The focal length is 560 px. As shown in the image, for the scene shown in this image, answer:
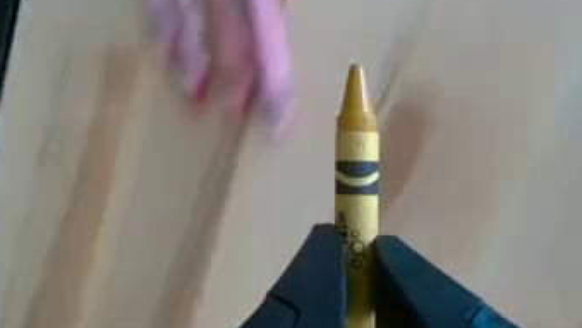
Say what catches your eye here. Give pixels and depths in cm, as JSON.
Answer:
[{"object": "yellow crayon", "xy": [352, 177], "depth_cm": 9.9}]

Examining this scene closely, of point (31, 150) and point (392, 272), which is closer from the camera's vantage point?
point (392, 272)

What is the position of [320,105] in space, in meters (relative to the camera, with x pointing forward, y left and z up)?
(0.185, -0.010, 0.019)

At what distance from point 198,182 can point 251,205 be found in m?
0.021

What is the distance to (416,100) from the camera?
179mm

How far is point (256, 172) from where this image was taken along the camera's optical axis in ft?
0.635

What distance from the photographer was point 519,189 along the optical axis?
0.175 m

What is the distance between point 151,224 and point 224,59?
6.6 centimetres

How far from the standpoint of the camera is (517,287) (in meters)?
0.180

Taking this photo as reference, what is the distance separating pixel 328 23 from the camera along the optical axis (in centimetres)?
18.1

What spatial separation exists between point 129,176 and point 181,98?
0.035 metres

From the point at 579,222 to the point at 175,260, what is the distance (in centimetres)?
13.8

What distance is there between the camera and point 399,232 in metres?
0.186

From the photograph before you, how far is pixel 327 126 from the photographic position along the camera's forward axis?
0.186 m

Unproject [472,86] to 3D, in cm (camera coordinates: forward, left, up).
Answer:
(17.4, -5.8, 2.5)

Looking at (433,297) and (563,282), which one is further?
(563,282)

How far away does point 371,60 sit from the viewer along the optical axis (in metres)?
0.180

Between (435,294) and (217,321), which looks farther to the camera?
(217,321)
